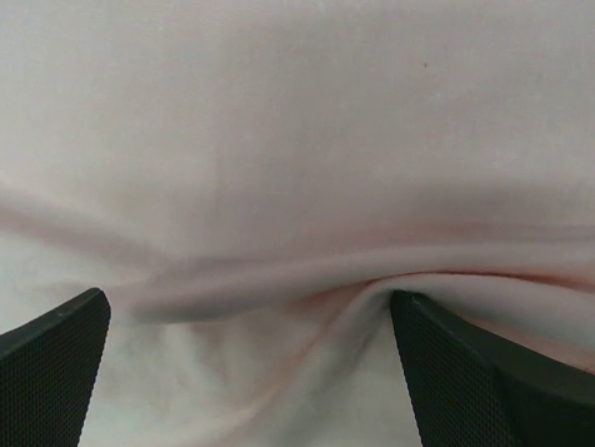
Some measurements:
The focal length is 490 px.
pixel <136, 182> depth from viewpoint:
17.1 cm
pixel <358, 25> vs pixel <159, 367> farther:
pixel <159, 367>
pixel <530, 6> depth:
12.4 cm
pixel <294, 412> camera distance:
16.9 cm
